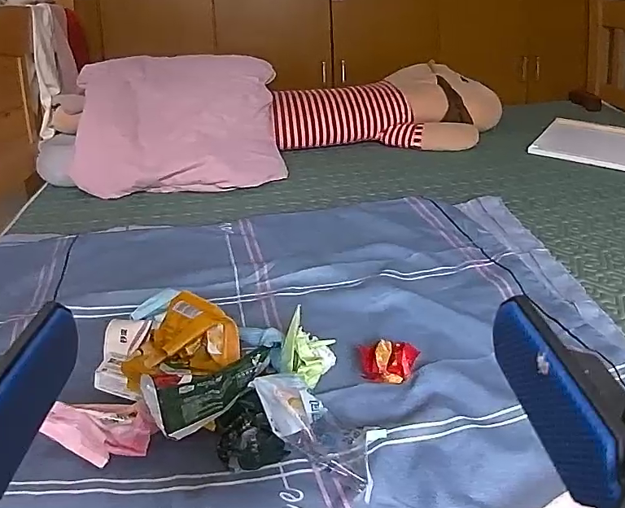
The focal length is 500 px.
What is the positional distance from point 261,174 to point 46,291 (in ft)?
1.819

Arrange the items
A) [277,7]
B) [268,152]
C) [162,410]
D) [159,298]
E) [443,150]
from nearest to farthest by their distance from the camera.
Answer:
[162,410] → [159,298] → [268,152] → [443,150] → [277,7]

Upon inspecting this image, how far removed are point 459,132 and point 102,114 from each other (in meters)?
0.914

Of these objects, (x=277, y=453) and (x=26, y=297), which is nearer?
(x=277, y=453)

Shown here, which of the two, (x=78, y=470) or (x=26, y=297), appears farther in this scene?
(x=26, y=297)

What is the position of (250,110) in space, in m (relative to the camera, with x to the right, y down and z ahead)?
(-0.153, -0.351, 1.192)

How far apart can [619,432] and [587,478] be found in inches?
0.42

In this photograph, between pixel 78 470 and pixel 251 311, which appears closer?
pixel 78 470

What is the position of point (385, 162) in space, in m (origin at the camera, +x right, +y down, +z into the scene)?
(0.181, -0.223, 1.215)

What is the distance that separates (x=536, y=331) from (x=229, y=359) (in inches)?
16.36

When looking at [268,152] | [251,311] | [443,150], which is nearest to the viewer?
[251,311]

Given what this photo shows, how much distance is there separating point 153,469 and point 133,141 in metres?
0.817

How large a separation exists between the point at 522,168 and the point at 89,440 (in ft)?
3.537

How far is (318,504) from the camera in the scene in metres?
0.415

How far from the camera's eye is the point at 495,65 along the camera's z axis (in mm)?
1652

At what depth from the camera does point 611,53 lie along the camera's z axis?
157.8 centimetres

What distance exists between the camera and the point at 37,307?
2.218 feet

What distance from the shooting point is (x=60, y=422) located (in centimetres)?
43.7

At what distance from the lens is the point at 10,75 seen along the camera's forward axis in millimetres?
992

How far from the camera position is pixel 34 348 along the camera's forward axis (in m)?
0.093

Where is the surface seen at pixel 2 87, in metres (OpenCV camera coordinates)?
(-0.721, -0.358, 0.956)

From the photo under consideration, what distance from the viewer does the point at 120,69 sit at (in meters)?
1.162

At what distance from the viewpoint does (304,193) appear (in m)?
1.053
